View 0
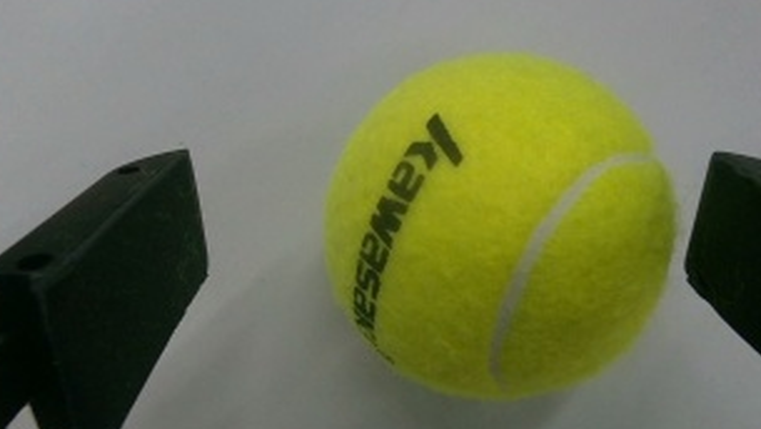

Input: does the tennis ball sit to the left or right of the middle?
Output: right
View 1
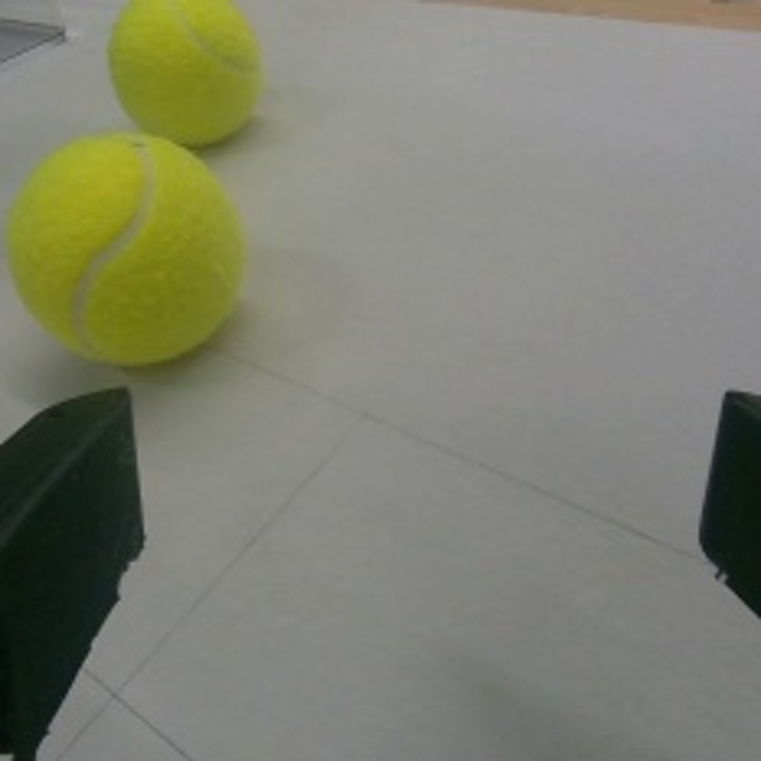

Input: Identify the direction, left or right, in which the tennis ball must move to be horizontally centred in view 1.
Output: right
